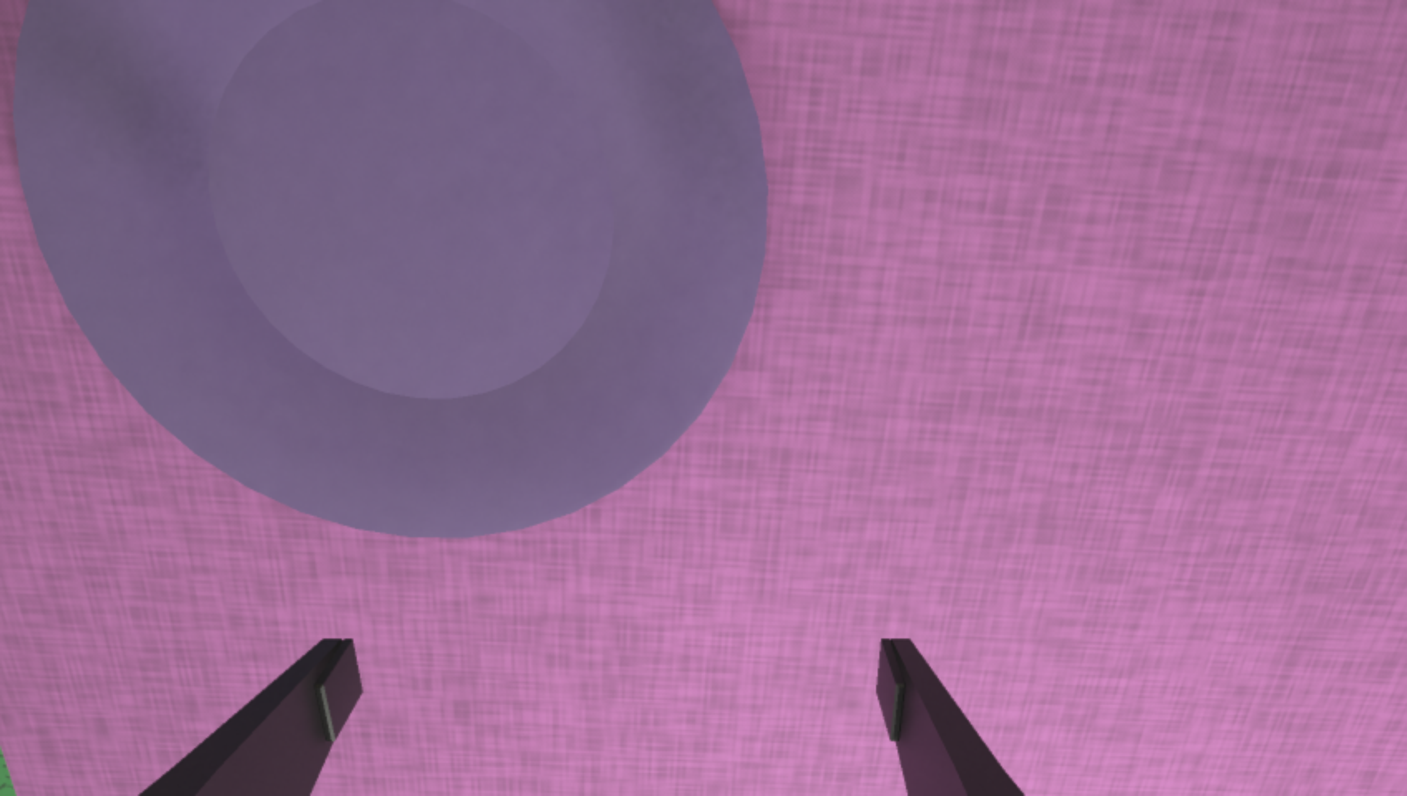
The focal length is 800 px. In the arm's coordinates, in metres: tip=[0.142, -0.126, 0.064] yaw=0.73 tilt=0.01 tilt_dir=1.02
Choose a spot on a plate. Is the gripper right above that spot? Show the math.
Plate: at (402, 237)
Where the gripper would land: (644, 472)
Gap right in the picture ≈ -0.064 m
Gap up in the picture ≈ 0.075 m
Picture right, in the arm's axes = (cos(yaw), sin(yaw)) = (cos(0.73), sin(0.73)) = (0.745, 0.667)
Picture up, in the arm's axes = (-sin(yaw), cos(yaw)) = (-0.667, 0.745)
Move = gap right × picture right + gap up × picture up = -0.064 × (0.745, 0.667) + 0.075 × (-0.667, 0.745) = (-0.098, 0.013) m
Goal = tip + move = (0.142, -0.126) + (-0.098, 0.013) = (0.044, -0.113) m
Distance to move = √((-0.098)² + 0.013²) = 0.099 m
Lined up (within 0.02 m)? 0.099 ≥ 0.02, so no
